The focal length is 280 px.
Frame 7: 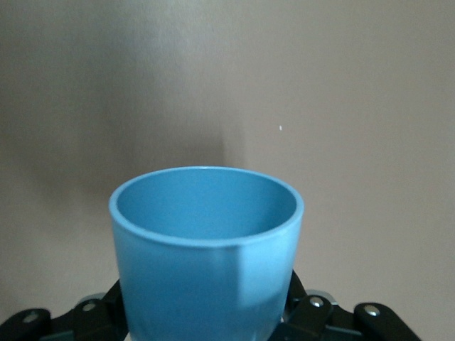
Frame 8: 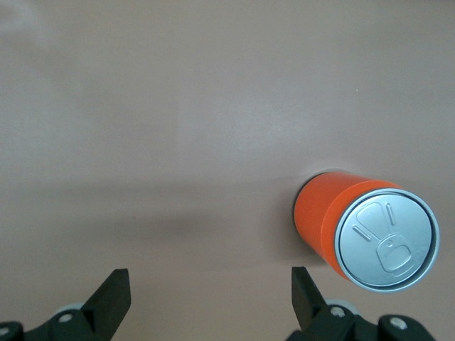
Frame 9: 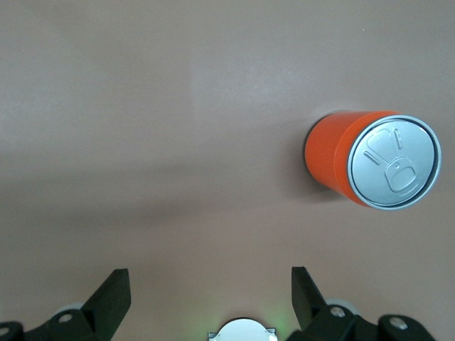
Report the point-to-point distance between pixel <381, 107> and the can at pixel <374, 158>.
approx. 255 millimetres
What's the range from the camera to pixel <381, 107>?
approx. 647 millimetres
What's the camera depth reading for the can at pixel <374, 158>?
approx. 461 millimetres
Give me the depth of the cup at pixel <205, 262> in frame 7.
approx. 88 millimetres
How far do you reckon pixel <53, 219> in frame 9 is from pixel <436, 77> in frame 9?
approx. 971 millimetres
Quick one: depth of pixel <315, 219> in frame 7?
approx. 217 millimetres
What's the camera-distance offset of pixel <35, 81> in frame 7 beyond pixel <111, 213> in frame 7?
approx. 71 millimetres
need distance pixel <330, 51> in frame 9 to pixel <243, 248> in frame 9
approx. 510 millimetres
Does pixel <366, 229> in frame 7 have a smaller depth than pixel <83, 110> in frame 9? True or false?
true
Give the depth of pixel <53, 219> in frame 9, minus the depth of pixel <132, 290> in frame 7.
554 millimetres
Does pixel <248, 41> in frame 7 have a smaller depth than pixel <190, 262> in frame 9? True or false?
true
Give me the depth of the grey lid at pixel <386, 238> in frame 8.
approx. 419 millimetres
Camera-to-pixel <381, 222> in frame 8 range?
approx. 417 millimetres
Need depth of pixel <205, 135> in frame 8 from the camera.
approx. 595 millimetres
